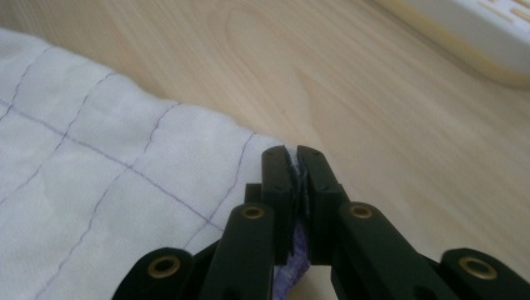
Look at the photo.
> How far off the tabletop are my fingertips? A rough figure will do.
2 centimeters
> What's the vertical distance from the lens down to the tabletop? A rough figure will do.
13 centimeters
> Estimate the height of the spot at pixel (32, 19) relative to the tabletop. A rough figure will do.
0 centimeters
